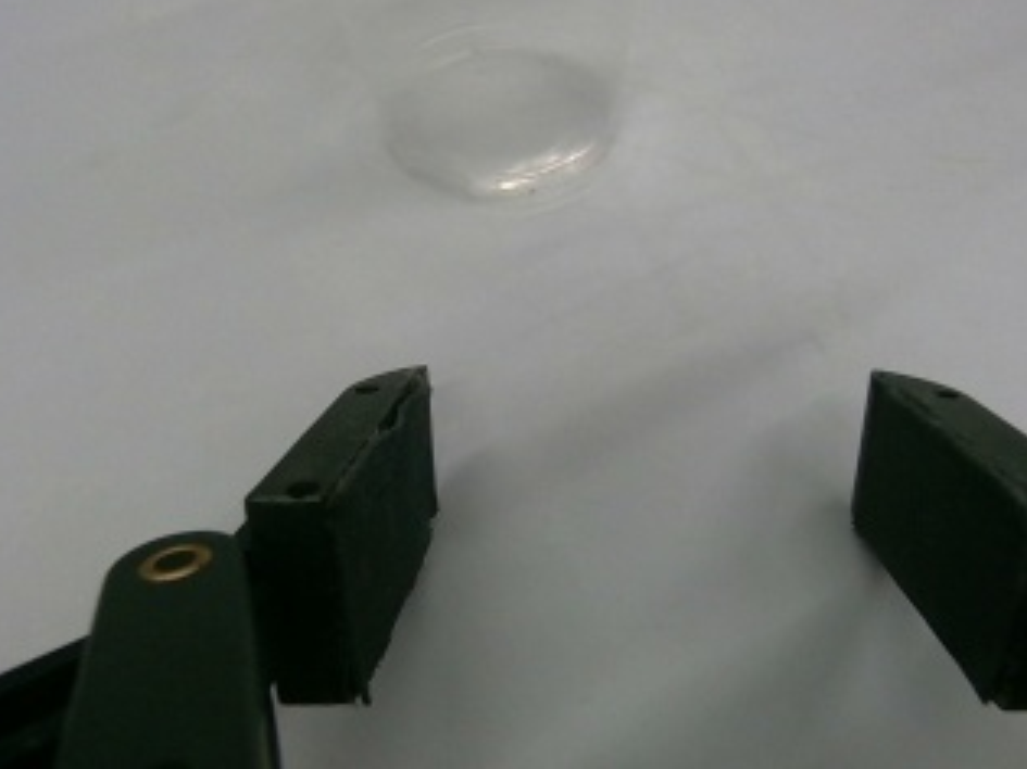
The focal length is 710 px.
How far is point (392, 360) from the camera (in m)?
0.123
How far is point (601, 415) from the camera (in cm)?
11.8
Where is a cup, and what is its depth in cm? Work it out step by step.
Pixel: (493, 60)
Endpoints: (376, 92), (621, 92)
Apparent size = 621 - 376 = 245 px
Physical size ≈ 5.5 cm
Depth = focal length · physical size / apparent size = 710 · 5.5 / 245 = 15.9 cm
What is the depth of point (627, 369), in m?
0.122
